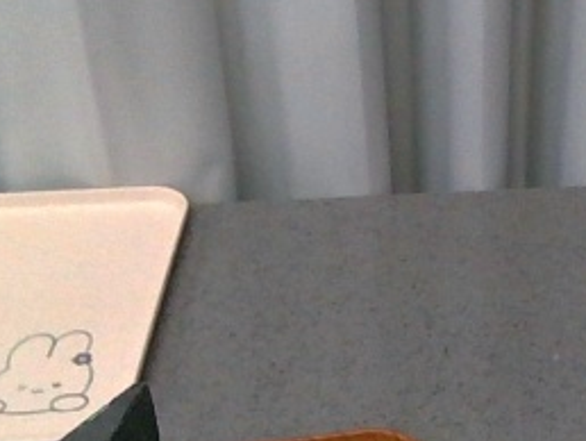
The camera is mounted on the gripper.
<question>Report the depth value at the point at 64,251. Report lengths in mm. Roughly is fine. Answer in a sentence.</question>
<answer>From the viewpoint of this photo, the point at 64,251 is 686 millimeters away.</answer>
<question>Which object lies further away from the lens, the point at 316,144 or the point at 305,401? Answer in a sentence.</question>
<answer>For the point at 316,144 versus the point at 305,401, the deeper object is the point at 316,144.</answer>
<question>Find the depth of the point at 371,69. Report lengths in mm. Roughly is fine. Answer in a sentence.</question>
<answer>From where the picture was taken, the point at 371,69 is about 673 millimeters away.</answer>
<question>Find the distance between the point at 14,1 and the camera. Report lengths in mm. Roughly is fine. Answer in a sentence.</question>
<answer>The photo places the point at 14,1 at a depth of 652 millimeters.</answer>
